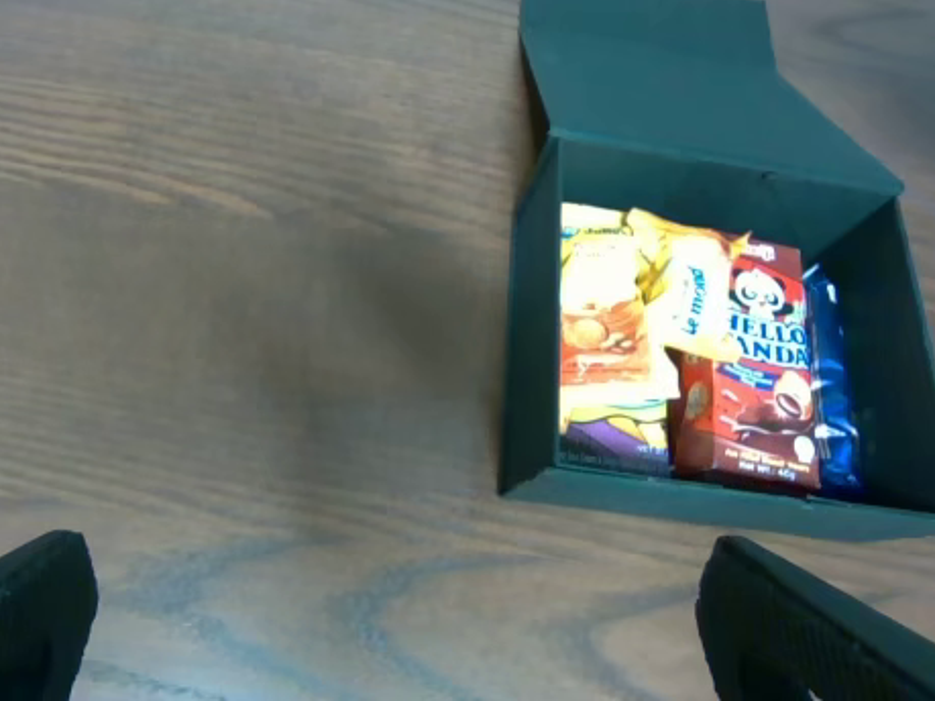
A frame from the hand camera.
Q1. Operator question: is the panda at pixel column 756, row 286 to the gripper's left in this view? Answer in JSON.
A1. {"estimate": false}

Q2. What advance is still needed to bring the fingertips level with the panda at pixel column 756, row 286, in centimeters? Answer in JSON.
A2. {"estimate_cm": 26.9}

